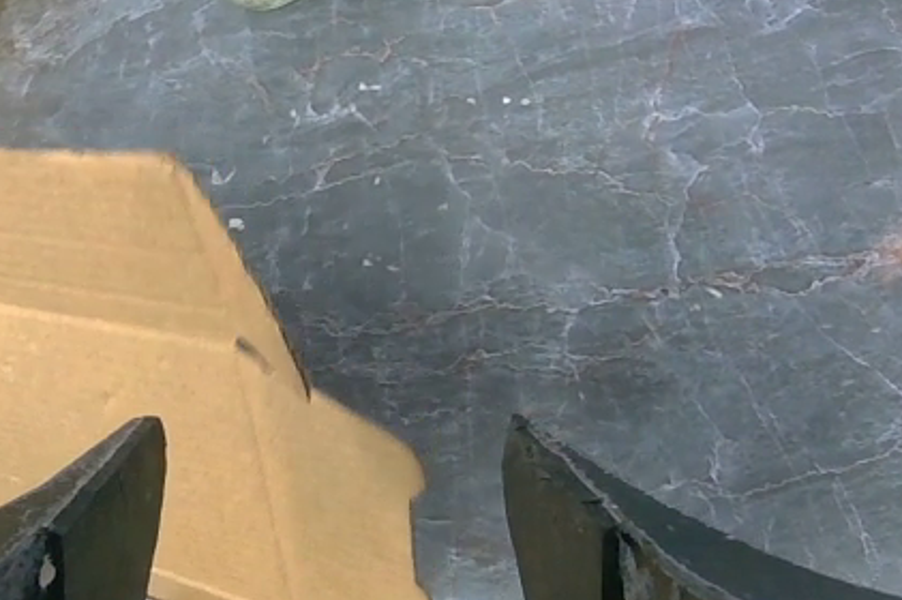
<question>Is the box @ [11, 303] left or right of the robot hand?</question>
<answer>left</answer>
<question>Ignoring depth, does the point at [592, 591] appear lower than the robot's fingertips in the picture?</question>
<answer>yes</answer>
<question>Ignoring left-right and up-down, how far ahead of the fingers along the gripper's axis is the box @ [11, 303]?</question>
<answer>approximately 6.3 centimeters</answer>
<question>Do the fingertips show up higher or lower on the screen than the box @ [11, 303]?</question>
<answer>lower</answer>
